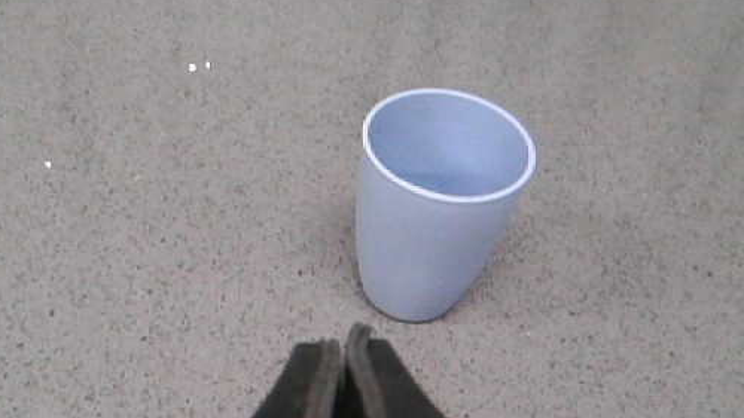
Hey, how wide's the cup? (in millimetres) about 70mm
